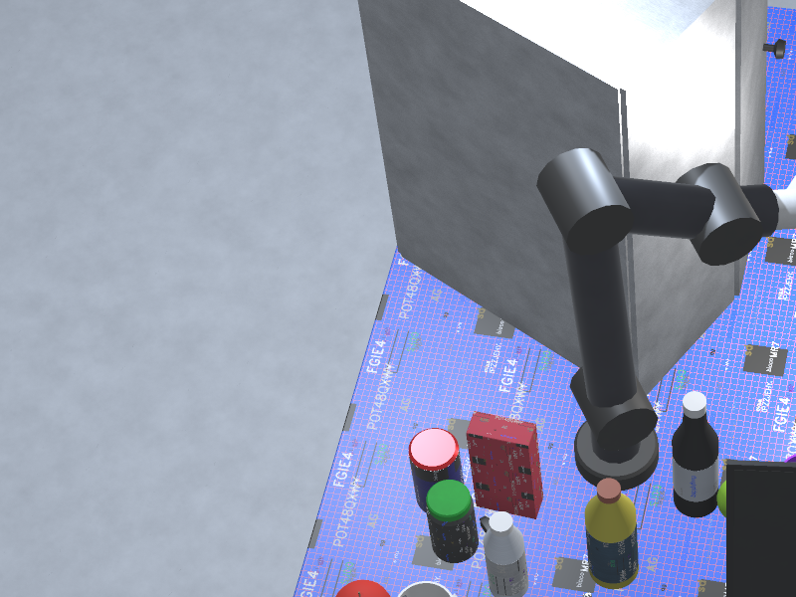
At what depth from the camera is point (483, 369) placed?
147.69 inches

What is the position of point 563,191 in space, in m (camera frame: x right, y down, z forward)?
(0.192, -0.124, 3.157)

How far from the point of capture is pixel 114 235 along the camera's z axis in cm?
490.0

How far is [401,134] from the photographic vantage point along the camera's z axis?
11.883 ft

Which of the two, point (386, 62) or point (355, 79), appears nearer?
point (386, 62)

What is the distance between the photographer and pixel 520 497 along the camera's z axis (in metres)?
3.566

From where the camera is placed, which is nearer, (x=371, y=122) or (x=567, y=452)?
(x=567, y=452)

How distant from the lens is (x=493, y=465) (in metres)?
3.522

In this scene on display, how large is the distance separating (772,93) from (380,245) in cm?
104.0

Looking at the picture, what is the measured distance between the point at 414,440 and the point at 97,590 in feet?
3.585

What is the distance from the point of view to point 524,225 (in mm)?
3560

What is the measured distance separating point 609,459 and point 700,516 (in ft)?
0.465

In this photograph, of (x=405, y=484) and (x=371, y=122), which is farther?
(x=371, y=122)

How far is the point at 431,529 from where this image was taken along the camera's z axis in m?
3.528

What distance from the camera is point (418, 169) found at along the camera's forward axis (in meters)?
3.658

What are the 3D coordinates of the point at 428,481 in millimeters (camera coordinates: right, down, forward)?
(40, 238, 3545)

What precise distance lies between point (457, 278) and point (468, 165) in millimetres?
290
